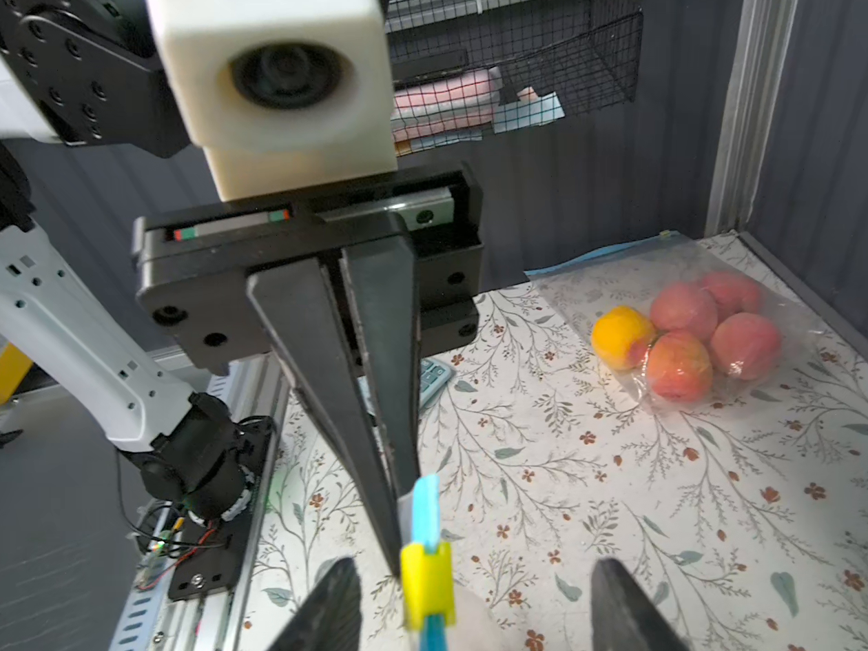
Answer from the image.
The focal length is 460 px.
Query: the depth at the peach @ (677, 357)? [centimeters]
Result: 49.0
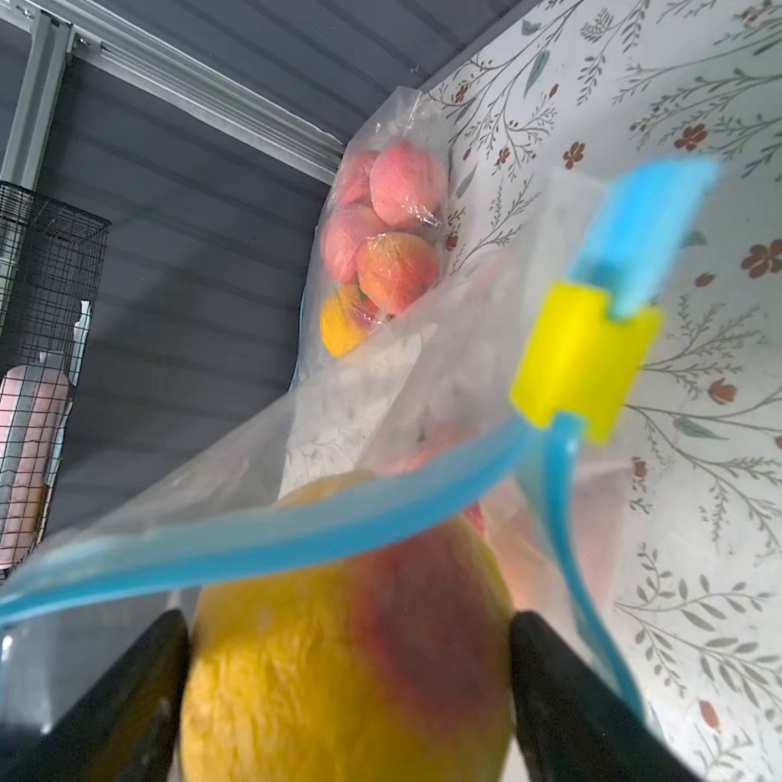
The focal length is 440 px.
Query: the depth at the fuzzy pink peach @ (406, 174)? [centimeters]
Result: 37.8
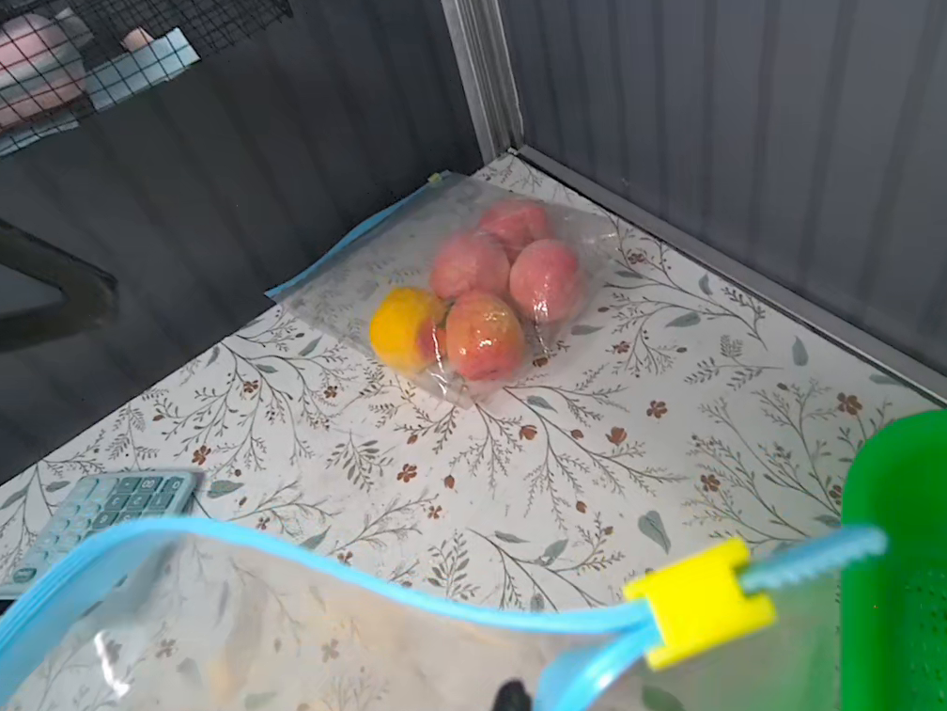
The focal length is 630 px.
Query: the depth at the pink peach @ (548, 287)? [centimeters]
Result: 54.9
